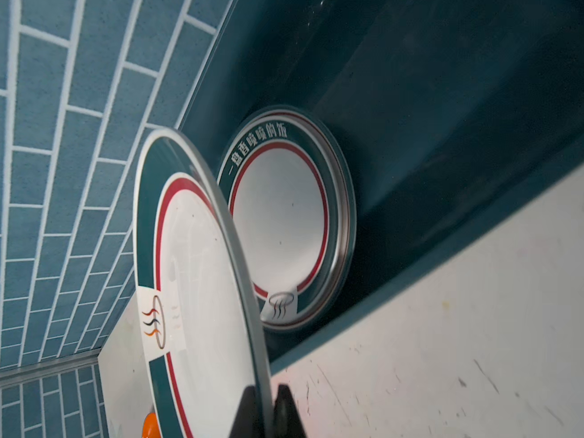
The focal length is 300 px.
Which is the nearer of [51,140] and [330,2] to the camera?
[330,2]

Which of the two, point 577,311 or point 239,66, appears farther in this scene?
point 239,66

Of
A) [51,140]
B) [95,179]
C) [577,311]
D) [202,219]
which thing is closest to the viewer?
[202,219]

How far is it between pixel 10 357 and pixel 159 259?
78.9 cm

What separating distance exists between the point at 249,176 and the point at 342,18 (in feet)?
0.507

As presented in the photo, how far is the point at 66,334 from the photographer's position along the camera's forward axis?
0.680 metres

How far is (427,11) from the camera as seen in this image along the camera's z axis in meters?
0.220

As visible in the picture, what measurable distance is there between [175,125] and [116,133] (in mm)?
72

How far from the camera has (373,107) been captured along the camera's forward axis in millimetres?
245

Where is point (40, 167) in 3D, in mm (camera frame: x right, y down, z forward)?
(-298, -57, 330)

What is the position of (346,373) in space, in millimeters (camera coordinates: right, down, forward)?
(45, 124, 260)

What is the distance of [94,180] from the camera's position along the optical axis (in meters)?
0.383

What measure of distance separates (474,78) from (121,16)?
289 millimetres

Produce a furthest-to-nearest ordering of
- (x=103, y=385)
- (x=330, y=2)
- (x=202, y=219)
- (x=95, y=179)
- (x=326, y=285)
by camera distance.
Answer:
(x=103, y=385)
(x=95, y=179)
(x=330, y=2)
(x=326, y=285)
(x=202, y=219)

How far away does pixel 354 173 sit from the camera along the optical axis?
0.254 meters

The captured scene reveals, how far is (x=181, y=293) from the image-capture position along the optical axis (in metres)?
0.175

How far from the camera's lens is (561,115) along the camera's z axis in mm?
175

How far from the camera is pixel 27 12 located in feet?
0.754

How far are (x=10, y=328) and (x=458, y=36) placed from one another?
82.4 centimetres

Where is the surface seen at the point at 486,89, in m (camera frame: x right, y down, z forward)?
(0.115, -0.073, 0.197)

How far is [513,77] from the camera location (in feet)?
0.619

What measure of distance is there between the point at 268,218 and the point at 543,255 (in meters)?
0.203

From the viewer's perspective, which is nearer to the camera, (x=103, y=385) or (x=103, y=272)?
(x=103, y=272)
